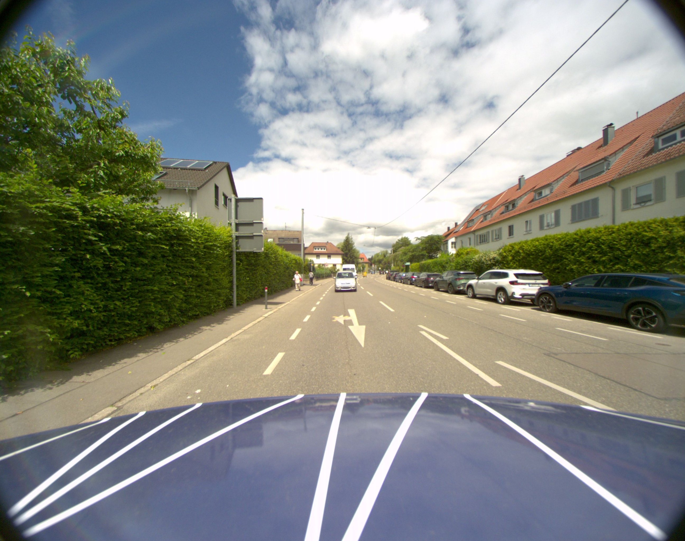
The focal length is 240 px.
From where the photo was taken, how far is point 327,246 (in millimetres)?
76440

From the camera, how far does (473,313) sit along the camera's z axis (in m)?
9.31

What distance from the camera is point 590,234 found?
431 inches

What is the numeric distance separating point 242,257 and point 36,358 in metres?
7.54

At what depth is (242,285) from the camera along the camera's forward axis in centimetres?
1072

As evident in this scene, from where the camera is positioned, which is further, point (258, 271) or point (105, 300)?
point (258, 271)

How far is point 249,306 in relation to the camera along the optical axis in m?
11.3

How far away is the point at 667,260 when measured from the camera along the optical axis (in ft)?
27.5

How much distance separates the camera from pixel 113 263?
15.0 feet

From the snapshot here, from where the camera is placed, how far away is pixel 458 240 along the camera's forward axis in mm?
42984

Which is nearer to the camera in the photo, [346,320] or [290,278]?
[346,320]

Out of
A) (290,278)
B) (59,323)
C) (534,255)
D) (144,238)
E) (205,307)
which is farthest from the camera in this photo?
(290,278)

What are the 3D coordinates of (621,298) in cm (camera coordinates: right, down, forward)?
(753, 70, 654)

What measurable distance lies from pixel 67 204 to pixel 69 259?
3.28ft

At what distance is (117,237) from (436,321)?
817 cm

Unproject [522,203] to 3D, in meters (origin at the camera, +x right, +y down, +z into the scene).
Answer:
(20.92, -8.18, 28.12)

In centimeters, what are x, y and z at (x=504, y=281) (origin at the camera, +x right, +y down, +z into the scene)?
(729, 38, 1093)

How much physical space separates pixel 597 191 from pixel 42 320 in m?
28.8

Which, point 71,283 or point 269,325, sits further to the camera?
point 269,325

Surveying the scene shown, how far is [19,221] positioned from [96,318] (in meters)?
1.88

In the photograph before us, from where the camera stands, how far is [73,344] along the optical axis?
4126mm

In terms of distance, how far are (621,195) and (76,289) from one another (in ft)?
90.3

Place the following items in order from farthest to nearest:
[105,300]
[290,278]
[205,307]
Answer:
[290,278], [205,307], [105,300]
